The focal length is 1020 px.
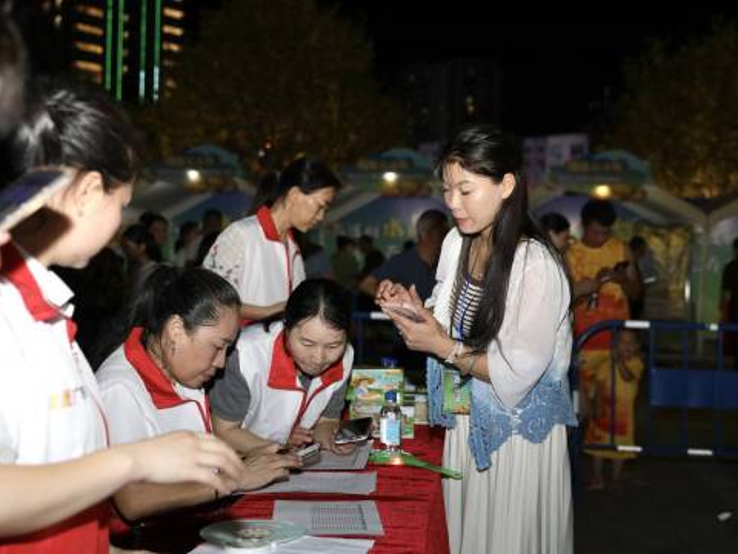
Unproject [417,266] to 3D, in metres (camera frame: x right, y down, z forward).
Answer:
(0.36, -0.07, 7.50)

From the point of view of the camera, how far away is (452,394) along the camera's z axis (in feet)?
11.3

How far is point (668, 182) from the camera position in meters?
31.7

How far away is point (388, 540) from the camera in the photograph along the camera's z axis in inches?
99.0

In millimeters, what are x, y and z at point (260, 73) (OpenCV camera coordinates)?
(-2982, -5603, 27948)

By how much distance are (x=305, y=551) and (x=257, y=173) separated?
25.8m

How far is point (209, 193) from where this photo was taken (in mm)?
16066

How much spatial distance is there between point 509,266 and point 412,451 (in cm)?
87

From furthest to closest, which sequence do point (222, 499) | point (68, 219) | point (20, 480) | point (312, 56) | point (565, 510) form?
point (312, 56)
point (565, 510)
point (222, 499)
point (68, 219)
point (20, 480)

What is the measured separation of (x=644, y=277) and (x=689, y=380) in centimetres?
489

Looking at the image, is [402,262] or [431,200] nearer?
[402,262]

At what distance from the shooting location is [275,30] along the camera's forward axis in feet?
91.7

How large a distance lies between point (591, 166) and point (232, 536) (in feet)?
45.1

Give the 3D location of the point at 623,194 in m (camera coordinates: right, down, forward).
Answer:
(3.85, -1.25, 15.53)

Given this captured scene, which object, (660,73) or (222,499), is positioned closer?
(222,499)

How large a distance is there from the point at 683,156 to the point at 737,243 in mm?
20834

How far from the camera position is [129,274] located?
799cm

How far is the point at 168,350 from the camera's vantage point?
2.89 metres

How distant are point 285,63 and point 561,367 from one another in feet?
84.1

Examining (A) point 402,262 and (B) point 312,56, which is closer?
(A) point 402,262

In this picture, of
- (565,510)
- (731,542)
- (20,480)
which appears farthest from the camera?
(731,542)

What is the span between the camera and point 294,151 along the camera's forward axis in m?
28.2

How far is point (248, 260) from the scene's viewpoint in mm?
4889
